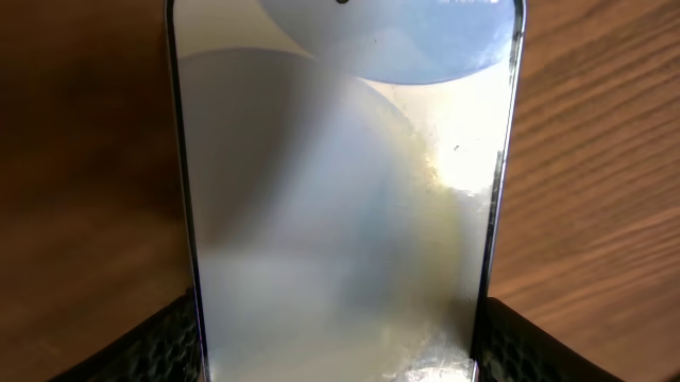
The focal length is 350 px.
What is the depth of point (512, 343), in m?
0.07
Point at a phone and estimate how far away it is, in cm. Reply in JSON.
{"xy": [345, 94], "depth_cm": 7.1}
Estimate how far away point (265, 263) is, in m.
0.08
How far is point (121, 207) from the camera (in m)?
0.11
